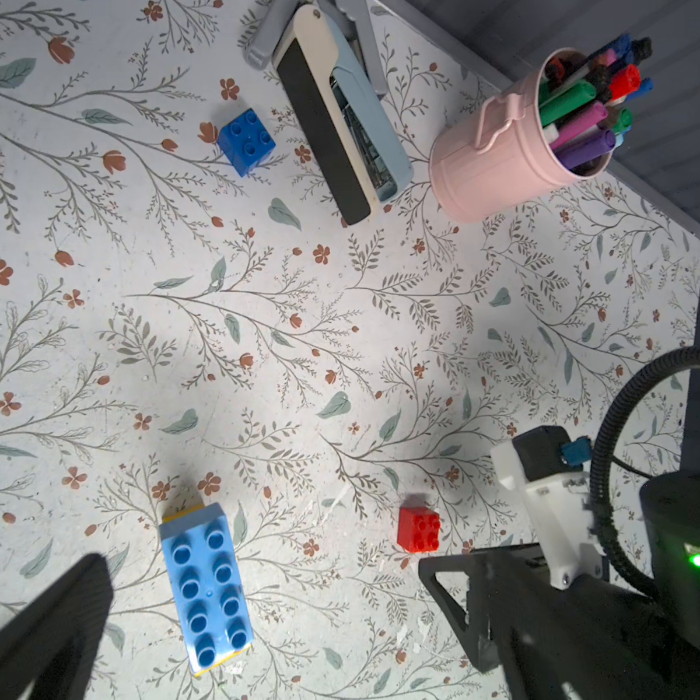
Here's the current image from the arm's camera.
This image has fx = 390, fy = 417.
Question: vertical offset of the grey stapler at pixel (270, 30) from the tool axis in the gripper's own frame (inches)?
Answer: up by 6.3

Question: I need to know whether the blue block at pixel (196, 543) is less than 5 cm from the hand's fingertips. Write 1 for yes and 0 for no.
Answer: 0

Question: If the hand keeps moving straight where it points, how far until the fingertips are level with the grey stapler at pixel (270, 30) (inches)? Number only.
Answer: 12.5

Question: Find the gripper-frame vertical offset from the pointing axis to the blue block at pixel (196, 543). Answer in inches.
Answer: down by 3.0

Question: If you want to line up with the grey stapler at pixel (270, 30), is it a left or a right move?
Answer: left

